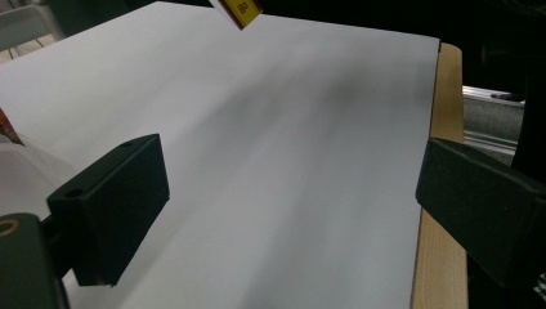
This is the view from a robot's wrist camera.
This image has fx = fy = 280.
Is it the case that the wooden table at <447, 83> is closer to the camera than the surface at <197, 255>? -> No.
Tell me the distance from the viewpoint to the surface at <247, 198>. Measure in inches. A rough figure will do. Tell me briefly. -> In this image, the depth of the surface at <247, 198> is roughly 8 inches.
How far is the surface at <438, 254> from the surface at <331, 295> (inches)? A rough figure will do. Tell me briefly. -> The Euclidean distance from the surface at <438, 254> to the surface at <331, 295> measures 3 inches.
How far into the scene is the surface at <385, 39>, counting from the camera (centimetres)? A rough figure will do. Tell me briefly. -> The camera sees the surface at <385, 39> at a depth of 39 centimetres.
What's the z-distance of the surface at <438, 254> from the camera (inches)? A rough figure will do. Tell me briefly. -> The range from the camera to the surface at <438, 254> is 7 inches.
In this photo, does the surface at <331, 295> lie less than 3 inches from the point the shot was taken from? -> No.
